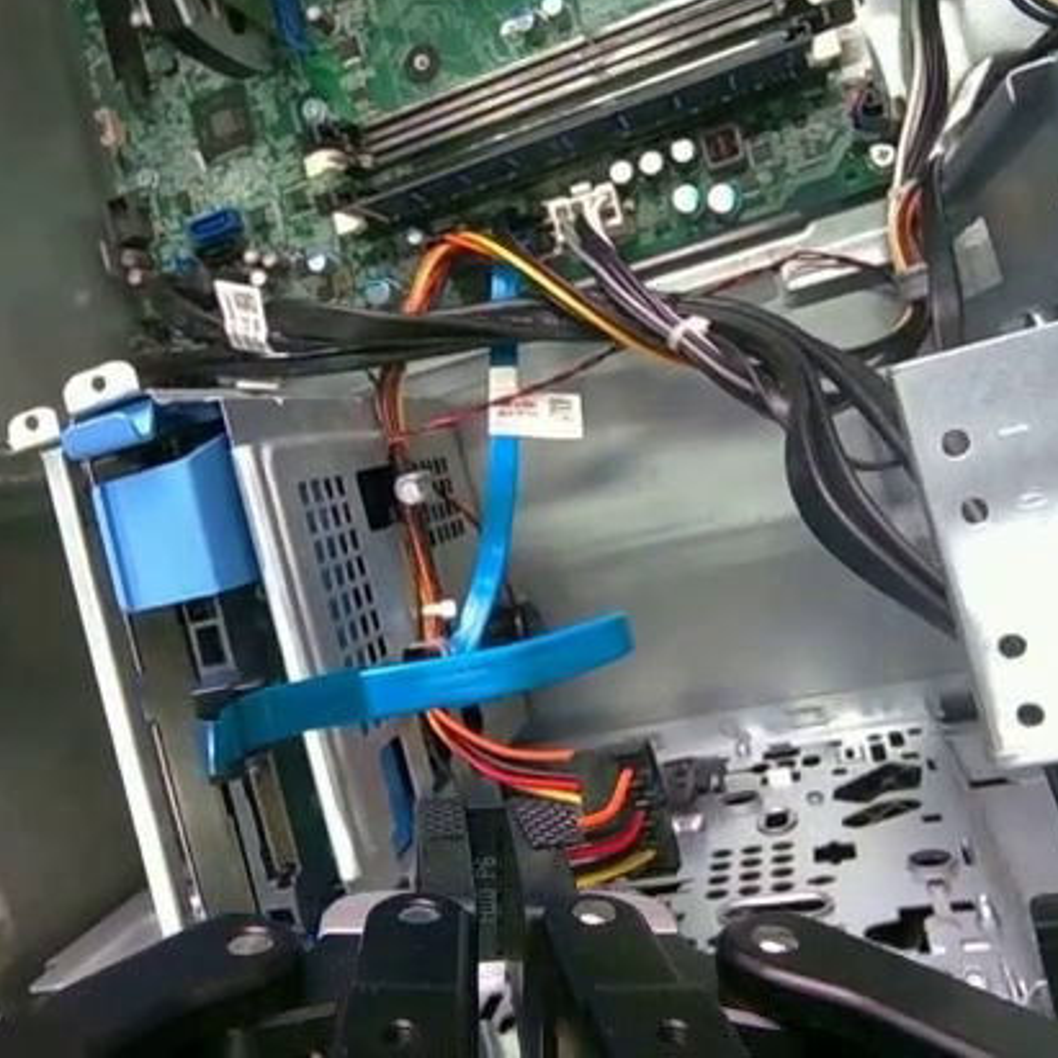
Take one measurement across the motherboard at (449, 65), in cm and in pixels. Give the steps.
True span ≈ 25.7 cm
Endpoints: (88, 65), (871, 65)
Apparent span = 871 − 88 = 783 px
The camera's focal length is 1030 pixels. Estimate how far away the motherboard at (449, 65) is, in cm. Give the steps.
Depth = focal length × true span / apparent span = 1030 × 25.7 / 783 = 33.8 cm
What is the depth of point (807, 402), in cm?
21.3
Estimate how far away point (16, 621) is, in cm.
27.0
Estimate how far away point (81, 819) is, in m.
0.267
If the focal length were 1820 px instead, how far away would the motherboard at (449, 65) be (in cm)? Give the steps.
Depth = focal length × true span / apparent span = 1820 × 25.7 / 783 = 59.7 cm
